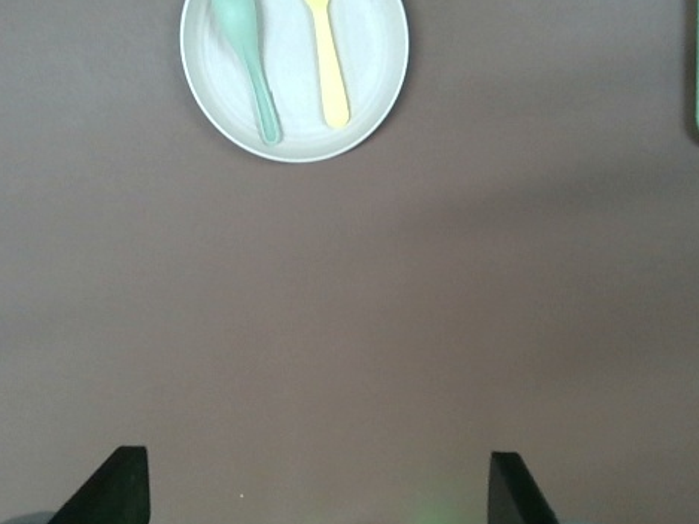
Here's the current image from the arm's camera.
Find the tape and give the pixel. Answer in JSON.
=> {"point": null}
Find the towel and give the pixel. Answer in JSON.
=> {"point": null}
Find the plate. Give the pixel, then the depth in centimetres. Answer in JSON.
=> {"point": [374, 8], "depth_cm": 51.0}
